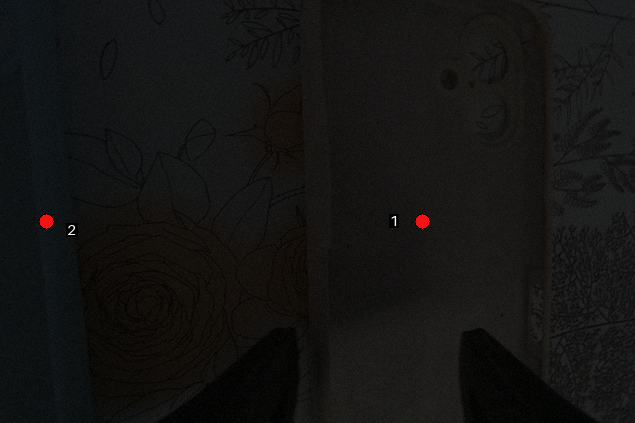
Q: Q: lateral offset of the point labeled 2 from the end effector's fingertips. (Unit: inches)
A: 2.7 left
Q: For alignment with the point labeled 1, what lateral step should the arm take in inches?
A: 0.5 right
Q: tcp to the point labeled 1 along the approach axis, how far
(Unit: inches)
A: 1.3
